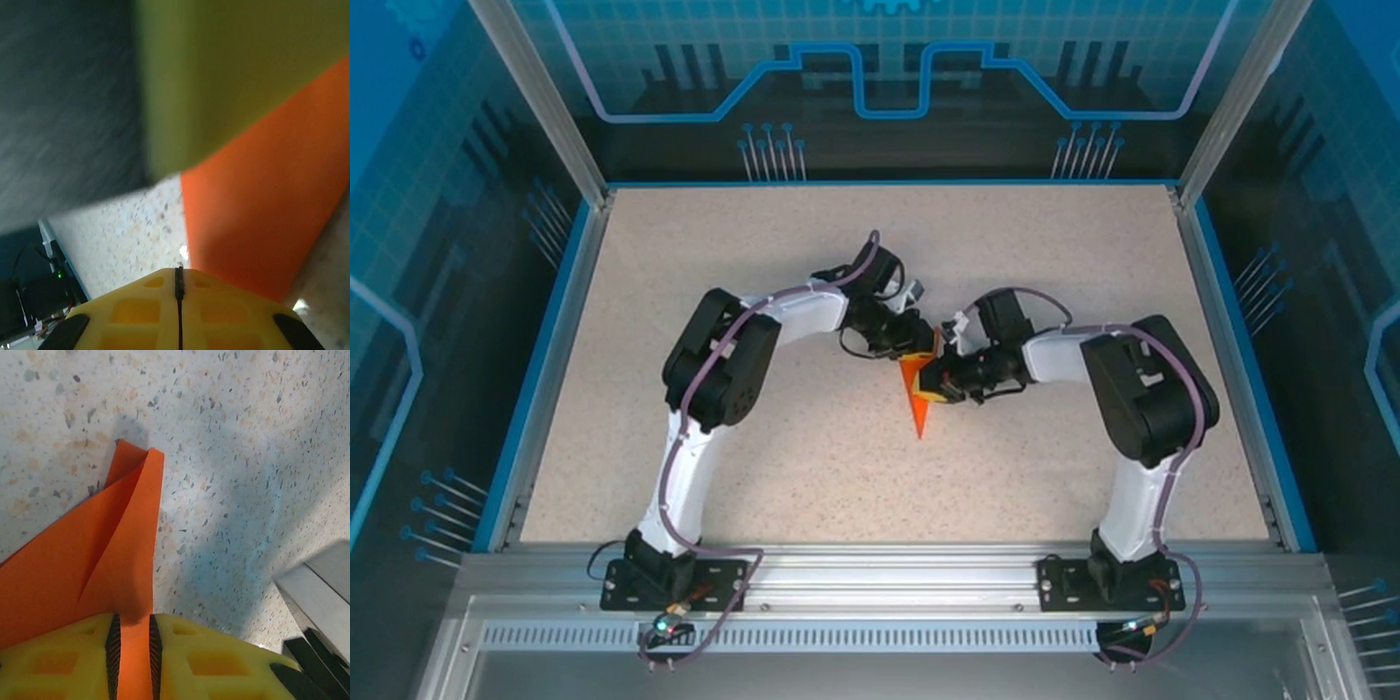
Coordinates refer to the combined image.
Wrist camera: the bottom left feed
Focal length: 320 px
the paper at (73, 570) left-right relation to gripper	left
